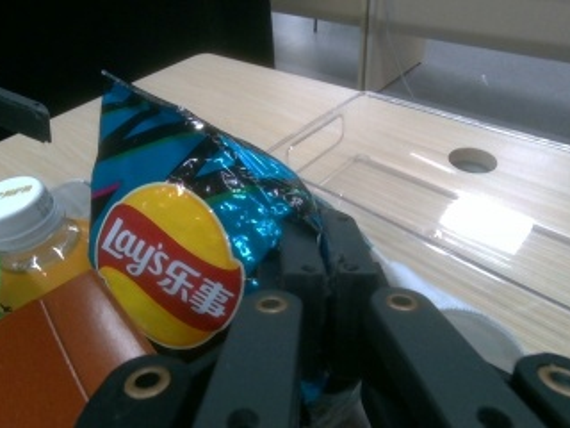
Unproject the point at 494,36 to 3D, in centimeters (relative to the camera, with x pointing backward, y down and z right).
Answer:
(-137.3, -62.6, 73.9)

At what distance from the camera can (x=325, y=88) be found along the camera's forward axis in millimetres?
593

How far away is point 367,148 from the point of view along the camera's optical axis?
1.515ft

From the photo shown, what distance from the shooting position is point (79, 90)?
4.338 ft

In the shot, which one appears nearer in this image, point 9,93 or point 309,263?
point 309,263

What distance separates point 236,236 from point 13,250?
0.375ft

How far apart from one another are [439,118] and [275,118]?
0.705 ft

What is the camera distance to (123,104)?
13.4 centimetres

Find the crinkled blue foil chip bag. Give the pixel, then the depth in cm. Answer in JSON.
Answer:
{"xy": [196, 222], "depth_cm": 10.3}

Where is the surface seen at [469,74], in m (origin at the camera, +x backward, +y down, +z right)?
(-1.995, -0.718, 0.945)

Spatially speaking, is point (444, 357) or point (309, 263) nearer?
point (444, 357)

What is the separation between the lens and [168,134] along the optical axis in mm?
118

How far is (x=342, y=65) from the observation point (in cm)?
217.9

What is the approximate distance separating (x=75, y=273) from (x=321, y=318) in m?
0.133

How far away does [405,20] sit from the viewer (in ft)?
5.070

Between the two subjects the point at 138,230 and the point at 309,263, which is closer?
the point at 309,263

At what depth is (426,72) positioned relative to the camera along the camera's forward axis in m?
2.045

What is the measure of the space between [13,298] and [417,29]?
1697 millimetres
